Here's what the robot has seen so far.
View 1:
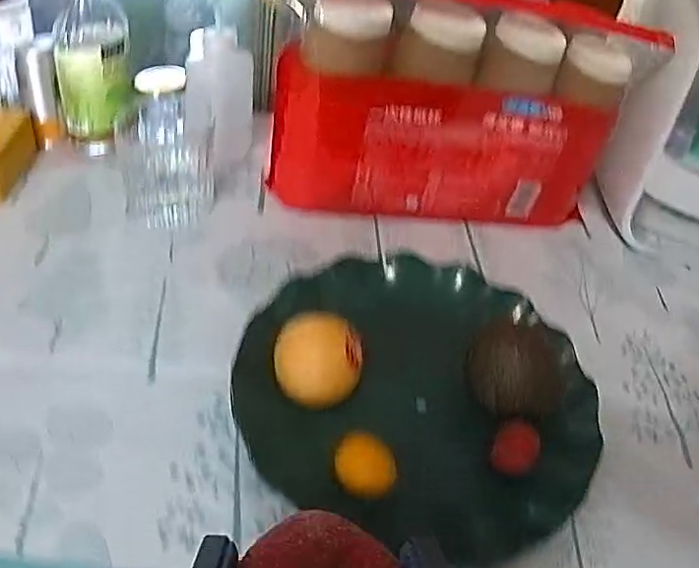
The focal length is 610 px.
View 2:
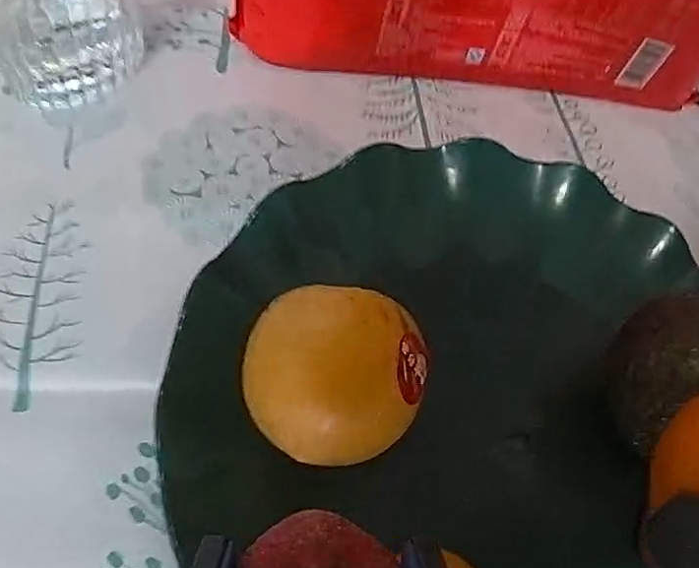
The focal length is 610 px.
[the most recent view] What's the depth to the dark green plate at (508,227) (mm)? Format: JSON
{"answer_mm": 244}
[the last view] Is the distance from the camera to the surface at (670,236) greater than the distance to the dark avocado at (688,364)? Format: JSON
{"answer": true}
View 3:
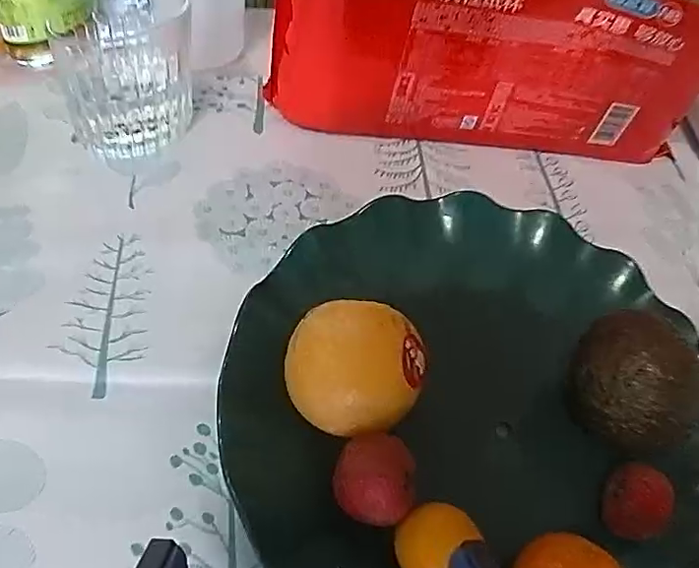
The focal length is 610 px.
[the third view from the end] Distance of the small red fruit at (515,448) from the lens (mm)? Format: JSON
{"answer_mm": 343}
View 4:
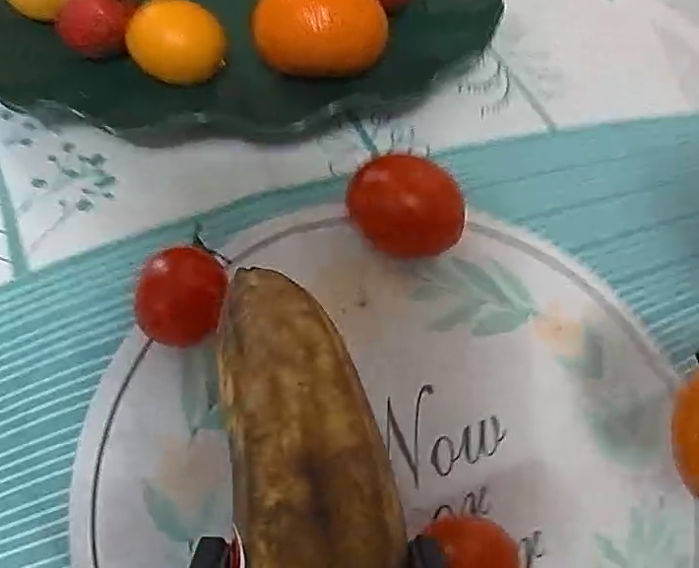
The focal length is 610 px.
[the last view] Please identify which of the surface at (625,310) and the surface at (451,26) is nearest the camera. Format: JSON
{"answer": "surface at (625,310)"}
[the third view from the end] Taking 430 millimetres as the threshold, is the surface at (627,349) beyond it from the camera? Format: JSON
{"answer": false}
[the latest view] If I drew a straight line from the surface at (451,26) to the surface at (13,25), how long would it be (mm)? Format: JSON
{"answer_mm": 180}
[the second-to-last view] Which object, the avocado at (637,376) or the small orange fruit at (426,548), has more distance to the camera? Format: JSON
{"answer": "avocado"}
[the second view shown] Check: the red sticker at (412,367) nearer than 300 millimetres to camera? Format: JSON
{"answer": true}
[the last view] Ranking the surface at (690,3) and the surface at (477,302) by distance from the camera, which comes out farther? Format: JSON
{"answer": "surface at (690,3)"}
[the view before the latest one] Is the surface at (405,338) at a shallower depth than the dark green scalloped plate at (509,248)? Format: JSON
{"answer": true}
